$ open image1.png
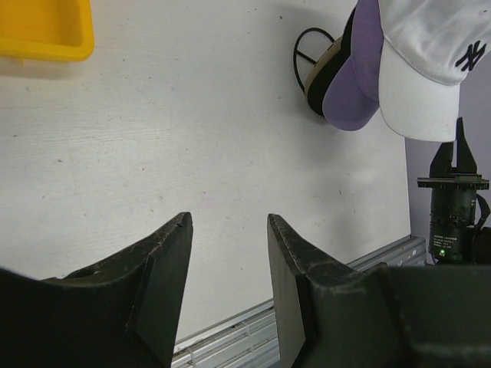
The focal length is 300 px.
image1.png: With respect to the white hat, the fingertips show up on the left side of the frame.
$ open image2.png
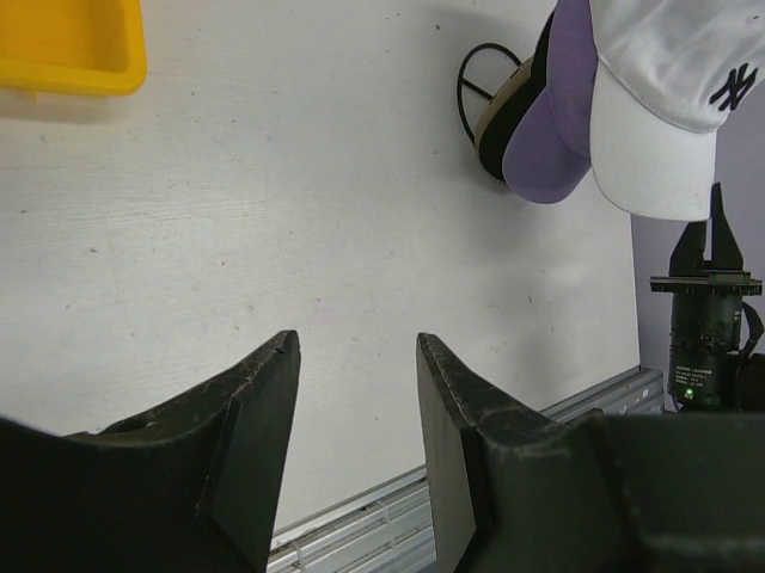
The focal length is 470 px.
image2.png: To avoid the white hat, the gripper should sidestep left.
